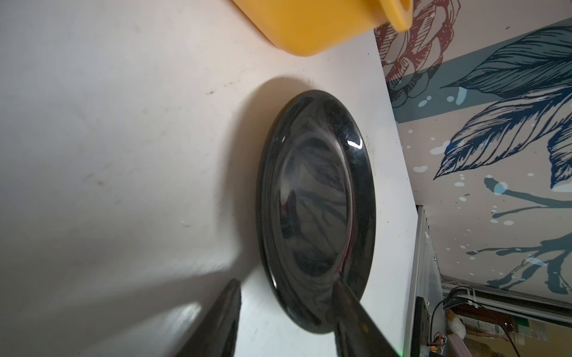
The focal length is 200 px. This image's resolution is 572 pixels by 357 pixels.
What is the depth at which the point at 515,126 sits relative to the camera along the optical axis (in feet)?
1.09

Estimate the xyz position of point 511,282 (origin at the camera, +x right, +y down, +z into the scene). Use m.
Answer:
(0.563, 0.252, 0.497)

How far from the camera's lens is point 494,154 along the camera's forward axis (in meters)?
0.37

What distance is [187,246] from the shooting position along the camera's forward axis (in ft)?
0.27

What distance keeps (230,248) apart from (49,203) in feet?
0.20

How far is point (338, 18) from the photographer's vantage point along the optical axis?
100 millimetres

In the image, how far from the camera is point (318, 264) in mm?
141

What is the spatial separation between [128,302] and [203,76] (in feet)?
0.28

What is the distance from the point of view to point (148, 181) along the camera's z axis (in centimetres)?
7.2

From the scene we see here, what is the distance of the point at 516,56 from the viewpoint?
11.50 inches

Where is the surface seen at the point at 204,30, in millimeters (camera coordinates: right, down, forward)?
(-37, -62, 92)

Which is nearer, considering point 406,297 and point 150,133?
point 150,133

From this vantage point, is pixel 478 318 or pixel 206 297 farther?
pixel 478 318

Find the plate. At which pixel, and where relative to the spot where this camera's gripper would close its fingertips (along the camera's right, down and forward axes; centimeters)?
(315,197), offset (2.3, -3.5, 5.0)

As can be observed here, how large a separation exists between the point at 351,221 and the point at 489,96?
0.35m

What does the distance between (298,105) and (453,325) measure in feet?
2.63

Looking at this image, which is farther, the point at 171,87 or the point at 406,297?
the point at 406,297

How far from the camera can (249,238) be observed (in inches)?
4.14
